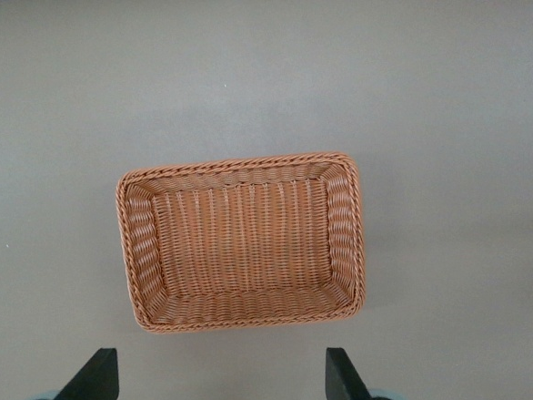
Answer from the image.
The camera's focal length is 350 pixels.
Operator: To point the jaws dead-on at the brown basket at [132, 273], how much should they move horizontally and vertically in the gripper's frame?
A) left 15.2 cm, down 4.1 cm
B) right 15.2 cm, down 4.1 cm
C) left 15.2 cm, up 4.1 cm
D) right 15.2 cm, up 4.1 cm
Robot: A)
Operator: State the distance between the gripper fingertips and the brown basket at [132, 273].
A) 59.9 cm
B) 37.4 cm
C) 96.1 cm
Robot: B)
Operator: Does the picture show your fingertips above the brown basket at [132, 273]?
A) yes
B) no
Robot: B)
